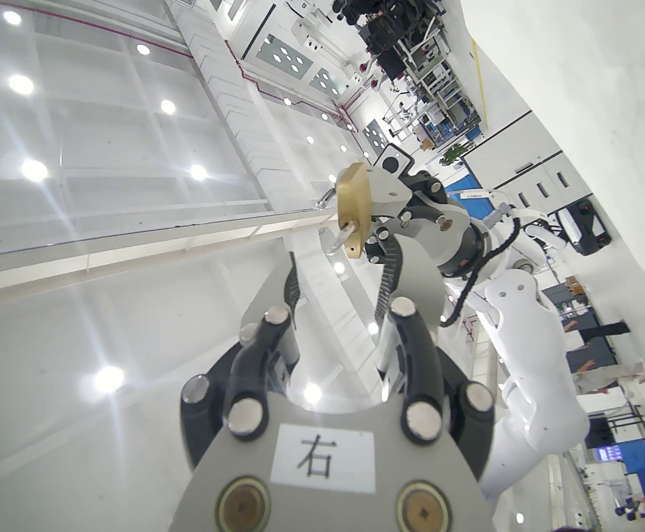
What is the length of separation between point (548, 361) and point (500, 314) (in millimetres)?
91

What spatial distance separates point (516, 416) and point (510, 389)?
0.04 m

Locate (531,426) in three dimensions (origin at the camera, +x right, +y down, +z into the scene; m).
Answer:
(0.307, 0.259, 0.327)

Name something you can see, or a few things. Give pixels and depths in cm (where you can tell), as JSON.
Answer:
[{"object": "brass lock", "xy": [354, 197]}, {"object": "silver key", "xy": [342, 238], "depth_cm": 17.4}]

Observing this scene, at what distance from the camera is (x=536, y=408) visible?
1.062 feet

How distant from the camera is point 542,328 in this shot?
30.4 cm

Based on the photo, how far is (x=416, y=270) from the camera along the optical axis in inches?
4.46

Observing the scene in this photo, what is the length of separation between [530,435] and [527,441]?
1.5 cm

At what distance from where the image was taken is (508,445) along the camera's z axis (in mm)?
356

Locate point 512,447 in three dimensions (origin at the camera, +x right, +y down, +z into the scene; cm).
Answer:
(29.8, 31.0, 35.0)

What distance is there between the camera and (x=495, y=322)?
1.085 ft

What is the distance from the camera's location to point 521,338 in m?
0.31

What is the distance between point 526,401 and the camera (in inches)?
13.46

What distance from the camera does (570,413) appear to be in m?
0.31

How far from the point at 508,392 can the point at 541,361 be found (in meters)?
0.10
